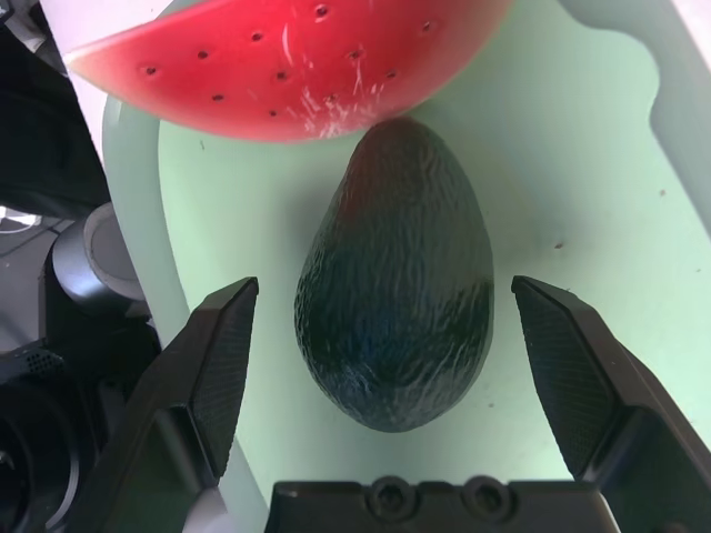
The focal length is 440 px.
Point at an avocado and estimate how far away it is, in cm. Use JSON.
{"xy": [393, 305], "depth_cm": 10.1}
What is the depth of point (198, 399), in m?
0.080
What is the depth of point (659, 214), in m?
0.140
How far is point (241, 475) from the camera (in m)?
0.180
